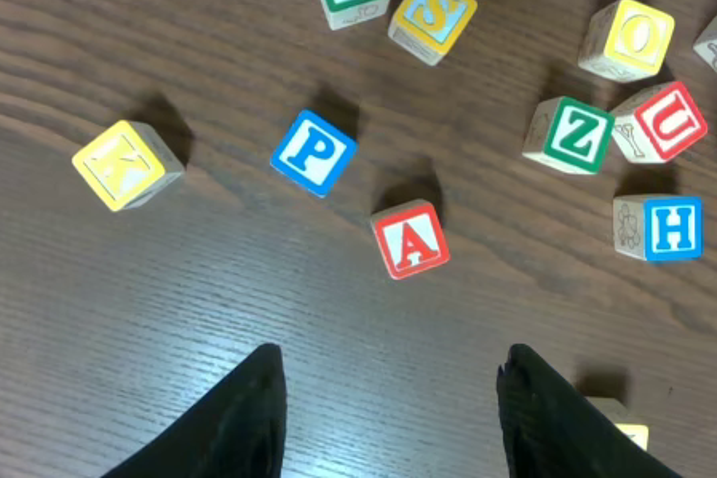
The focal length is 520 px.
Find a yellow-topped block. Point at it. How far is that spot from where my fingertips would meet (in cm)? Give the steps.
Where the fingertips would meet: at (383, 374), depth ≈ 9.5 cm
Yellow-topped block: at (126, 165), depth ≈ 22.9 cm
Ahead = object depth − fingertip depth = 22.9 − 9.5 = 13.4 cm
Right of the fingertips ≈ -11.5 cm
Down from the fingertips ≈ -4.5 cm
Total distance = √(ahead² + right² + down²) = √(13.4² + (-11.5)² + (-4.5)²) = 18.2 cm
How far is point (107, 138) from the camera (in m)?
0.23
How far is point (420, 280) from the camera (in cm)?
27.5
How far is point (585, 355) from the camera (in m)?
0.28
